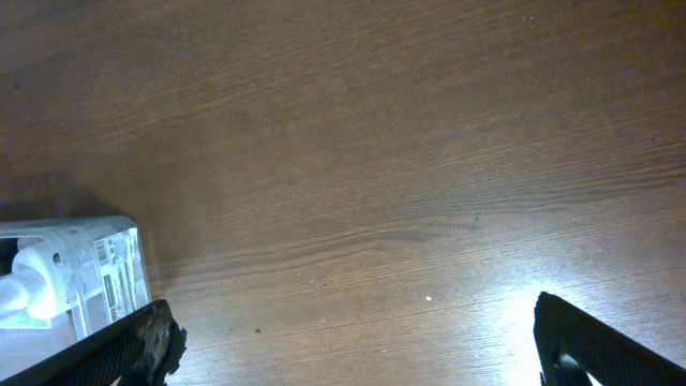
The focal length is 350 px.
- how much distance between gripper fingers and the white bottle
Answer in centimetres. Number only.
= 30
